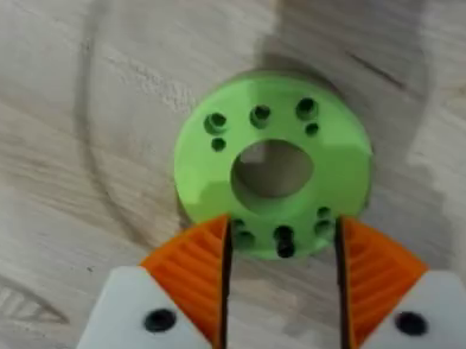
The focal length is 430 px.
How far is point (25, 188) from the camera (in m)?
0.22
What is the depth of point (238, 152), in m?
0.18
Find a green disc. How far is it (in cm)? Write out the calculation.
Pixel: (273, 107)
Edge pixels: (195, 110), (348, 214)
Apparent span = √((348 - 195)² + (214 - 110)²) = 185 px
True span ≈ 8.1 cm
Distance from the camera = focal length · true span / apparent span = 430 · 8.1 / 185 = 18.8 cm
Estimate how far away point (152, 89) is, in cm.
19.3
